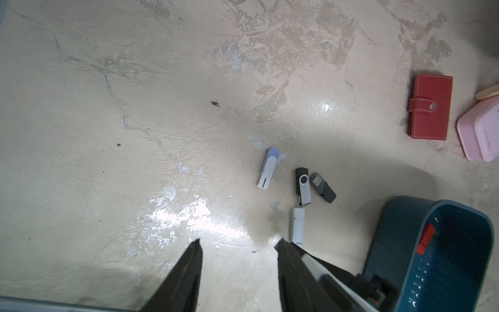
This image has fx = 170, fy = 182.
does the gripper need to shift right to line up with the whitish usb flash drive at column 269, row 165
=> yes
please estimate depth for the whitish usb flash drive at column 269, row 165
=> 0.258 m
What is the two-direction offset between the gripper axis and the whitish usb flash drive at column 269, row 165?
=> right by 0.037 m, down by 0.044 m
